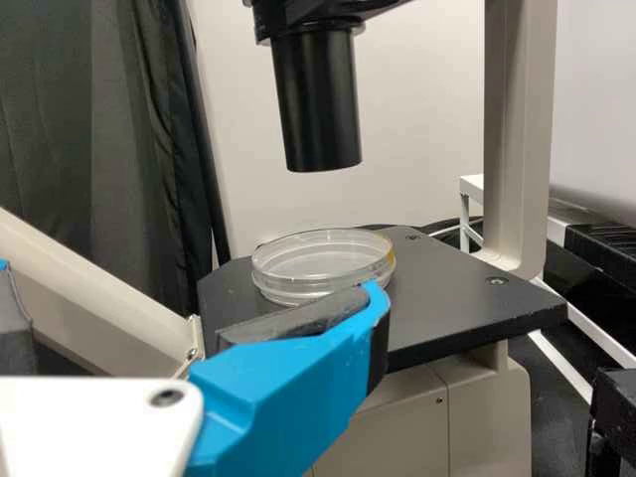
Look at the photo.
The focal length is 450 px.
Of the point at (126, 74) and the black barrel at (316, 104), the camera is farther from the point at (126, 74).
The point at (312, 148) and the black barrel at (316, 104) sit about 2.3 centimeters from each other.
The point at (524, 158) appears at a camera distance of 28.4 centimeters.
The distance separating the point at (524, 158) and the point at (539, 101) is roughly 3.5 centimeters.
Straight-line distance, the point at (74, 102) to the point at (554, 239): 78.4 centimeters.
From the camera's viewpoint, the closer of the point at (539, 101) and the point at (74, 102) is the point at (539, 101).
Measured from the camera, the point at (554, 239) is 45.0 centimeters away.
